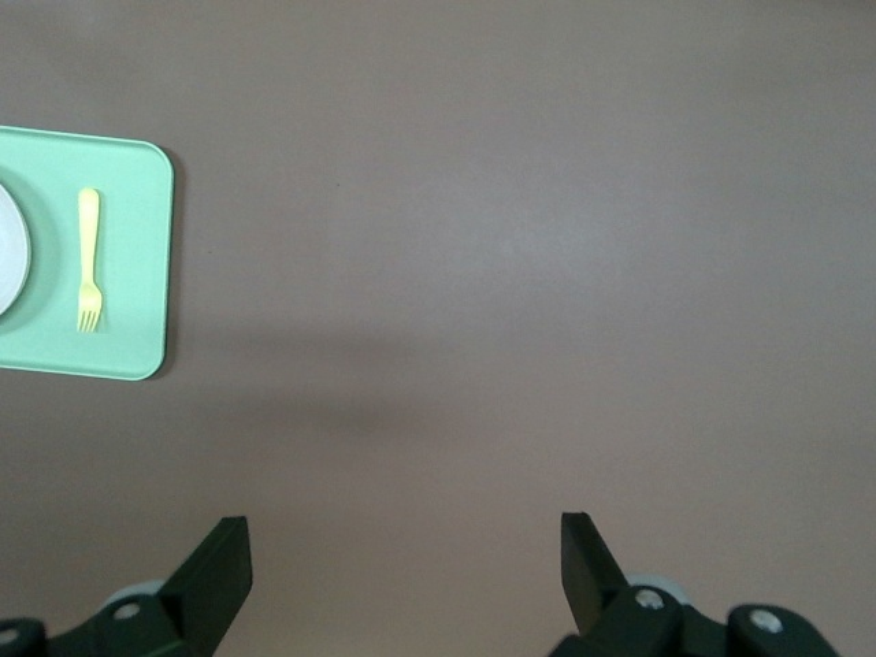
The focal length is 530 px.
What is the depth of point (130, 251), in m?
0.589
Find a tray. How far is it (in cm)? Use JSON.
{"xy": [130, 248], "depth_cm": 58.8}
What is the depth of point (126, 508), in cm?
62.1
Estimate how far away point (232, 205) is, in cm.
58.6
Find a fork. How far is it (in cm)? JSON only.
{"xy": [88, 262], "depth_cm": 58.9}
